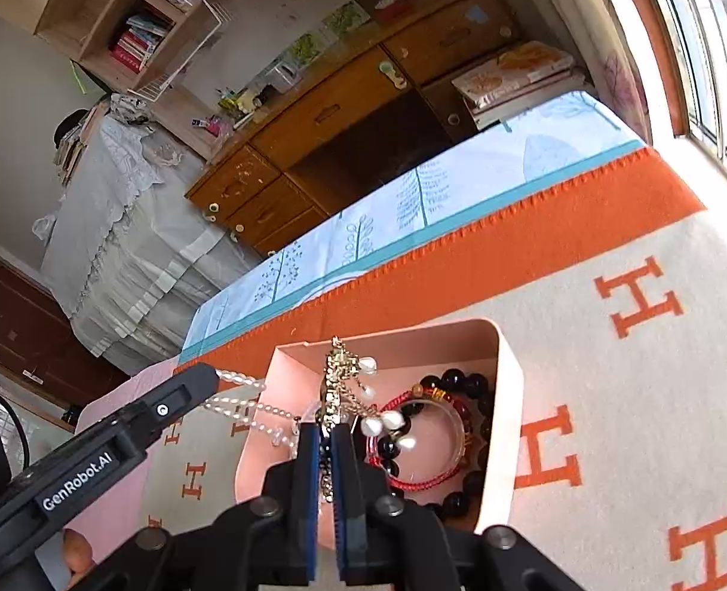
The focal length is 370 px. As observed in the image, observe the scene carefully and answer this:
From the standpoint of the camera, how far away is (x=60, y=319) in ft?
8.036

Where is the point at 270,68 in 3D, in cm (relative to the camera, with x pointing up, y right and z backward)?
(95.1, -34.9, -126.3)

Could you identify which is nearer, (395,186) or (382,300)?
(382,300)

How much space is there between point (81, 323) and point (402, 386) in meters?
2.343

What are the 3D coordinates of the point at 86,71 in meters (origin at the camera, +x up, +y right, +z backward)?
(0.929, -1.020, -0.909)

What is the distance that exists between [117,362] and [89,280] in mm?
787

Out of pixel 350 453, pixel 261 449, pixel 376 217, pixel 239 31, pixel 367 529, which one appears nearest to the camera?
pixel 367 529

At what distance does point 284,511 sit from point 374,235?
12.68 inches

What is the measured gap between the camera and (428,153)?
1.251 meters

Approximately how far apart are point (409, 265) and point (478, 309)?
0.287ft

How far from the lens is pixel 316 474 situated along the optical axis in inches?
3.52

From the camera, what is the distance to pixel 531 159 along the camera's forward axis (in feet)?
0.950

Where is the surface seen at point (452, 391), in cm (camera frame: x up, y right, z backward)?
(-5.5, 5.3, -20.4)

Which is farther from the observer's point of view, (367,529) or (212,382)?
(212,382)

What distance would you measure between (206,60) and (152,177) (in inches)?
22.73

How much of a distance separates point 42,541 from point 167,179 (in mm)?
1431

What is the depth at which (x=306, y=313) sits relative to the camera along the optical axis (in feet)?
1.208

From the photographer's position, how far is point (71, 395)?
7.579 feet

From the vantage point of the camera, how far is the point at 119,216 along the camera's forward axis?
1.228m

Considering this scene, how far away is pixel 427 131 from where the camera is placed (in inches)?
47.18

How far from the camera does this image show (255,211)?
3.993 ft

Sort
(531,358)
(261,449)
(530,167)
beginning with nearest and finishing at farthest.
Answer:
1. (531,358)
2. (261,449)
3. (530,167)

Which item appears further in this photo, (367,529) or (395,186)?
(395,186)
